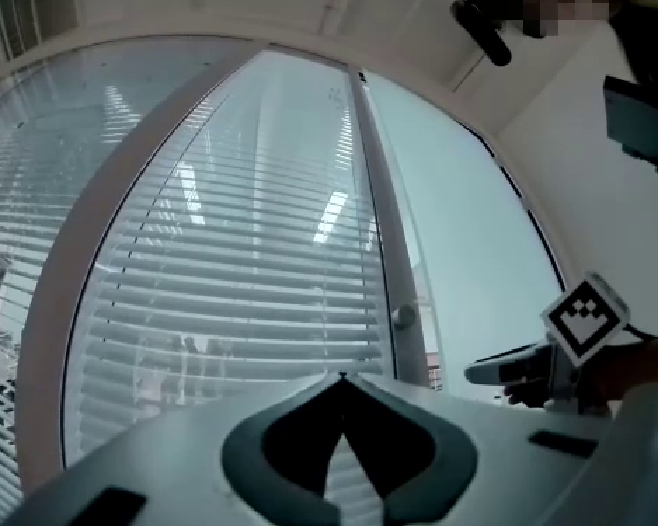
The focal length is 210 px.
Operator: Could you estimate how far the knob at pixel 403,319 is from the camera? Roughly is fine.
Robot: 26 cm
Operator: Quick one: depth of pixel 432,355? Roughly is fine.
Robot: 29 cm
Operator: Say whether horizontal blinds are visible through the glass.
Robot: Yes, they are visible.
Operator: camera to pixel 194,250 distance pls
Roughly is fine.
Robot: 25 cm
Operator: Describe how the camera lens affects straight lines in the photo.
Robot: The wide-angle lens makes straight edges, such as the window frame, look curved.
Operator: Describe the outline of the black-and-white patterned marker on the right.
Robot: It is a square, tilted so that it looks like a diamond.
